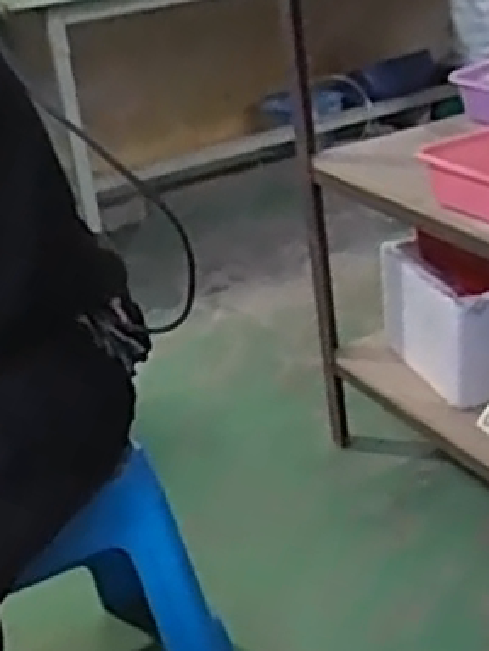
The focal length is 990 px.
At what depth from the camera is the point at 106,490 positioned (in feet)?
3.578

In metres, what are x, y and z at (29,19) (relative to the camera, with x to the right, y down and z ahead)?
(-0.472, -0.677, 2.322)

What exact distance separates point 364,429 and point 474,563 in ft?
1.190

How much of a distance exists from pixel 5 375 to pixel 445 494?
0.914m

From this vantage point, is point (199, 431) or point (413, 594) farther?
point (199, 431)

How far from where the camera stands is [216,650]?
123.3cm

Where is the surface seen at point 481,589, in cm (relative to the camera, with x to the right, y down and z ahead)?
(36.2, 40.4, 147.5)

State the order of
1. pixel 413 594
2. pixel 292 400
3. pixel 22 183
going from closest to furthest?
pixel 22 183, pixel 413 594, pixel 292 400

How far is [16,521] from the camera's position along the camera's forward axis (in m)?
1.037

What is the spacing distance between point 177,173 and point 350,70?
0.574 meters

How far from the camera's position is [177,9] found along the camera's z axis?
101.93 inches

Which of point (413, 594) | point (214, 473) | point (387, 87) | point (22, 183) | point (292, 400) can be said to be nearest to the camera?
point (22, 183)

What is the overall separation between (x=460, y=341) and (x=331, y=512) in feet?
1.301

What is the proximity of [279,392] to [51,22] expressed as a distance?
3.275 ft

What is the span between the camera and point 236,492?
172.2 centimetres

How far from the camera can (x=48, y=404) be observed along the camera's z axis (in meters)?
1.023

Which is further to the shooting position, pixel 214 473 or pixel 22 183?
pixel 214 473

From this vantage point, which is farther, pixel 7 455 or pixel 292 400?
pixel 292 400

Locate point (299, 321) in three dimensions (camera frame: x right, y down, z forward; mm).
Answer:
(124, -9, 2226)

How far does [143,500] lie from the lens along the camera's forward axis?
44.04 inches

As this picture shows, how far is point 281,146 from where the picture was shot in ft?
9.116

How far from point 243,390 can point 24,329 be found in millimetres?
1049

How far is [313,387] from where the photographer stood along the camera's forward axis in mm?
1995
